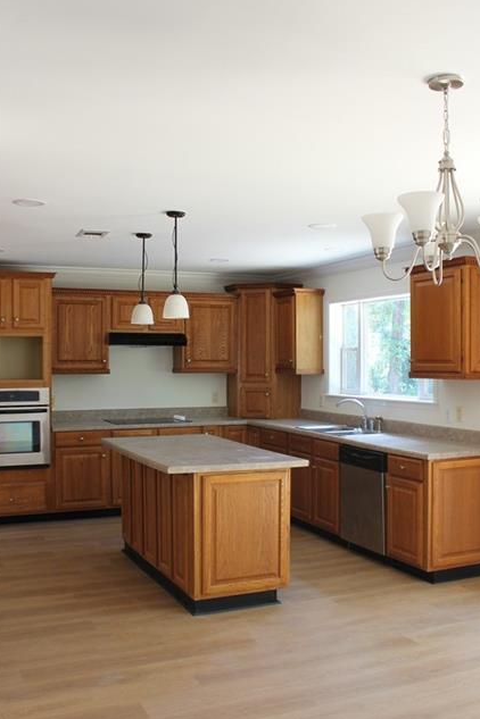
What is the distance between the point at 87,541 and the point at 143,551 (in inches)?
40.5

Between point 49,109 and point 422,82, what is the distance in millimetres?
1371

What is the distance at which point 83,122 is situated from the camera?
2970 millimetres

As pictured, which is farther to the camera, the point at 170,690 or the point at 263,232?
the point at 263,232

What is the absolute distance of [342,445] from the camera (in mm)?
5836

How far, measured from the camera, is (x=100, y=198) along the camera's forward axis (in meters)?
4.35

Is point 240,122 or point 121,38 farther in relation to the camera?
point 240,122

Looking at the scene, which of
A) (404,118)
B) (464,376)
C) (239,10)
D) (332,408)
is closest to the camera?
(239,10)

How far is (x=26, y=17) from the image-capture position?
2073 millimetres

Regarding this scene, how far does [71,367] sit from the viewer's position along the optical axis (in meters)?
7.16

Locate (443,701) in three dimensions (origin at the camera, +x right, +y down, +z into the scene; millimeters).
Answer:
(877, 1479, 3145)

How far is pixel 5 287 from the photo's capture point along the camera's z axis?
666cm

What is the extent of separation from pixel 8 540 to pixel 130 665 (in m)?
2.85

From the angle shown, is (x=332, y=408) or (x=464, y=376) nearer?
(x=464, y=376)

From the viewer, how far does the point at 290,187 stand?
4105 millimetres

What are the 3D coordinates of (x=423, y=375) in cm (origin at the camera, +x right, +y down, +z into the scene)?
(133, 12, 533)

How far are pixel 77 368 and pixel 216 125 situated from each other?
4.55 metres

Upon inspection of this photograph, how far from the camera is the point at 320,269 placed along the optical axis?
7.41 metres

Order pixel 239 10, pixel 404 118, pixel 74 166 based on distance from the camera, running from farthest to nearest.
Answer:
pixel 74 166 → pixel 404 118 → pixel 239 10

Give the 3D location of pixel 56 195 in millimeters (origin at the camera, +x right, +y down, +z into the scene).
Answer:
(-1051, -937, 4262)

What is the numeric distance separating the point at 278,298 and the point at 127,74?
5180 millimetres

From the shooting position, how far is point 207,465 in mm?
4199

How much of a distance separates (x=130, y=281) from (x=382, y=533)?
3878 millimetres
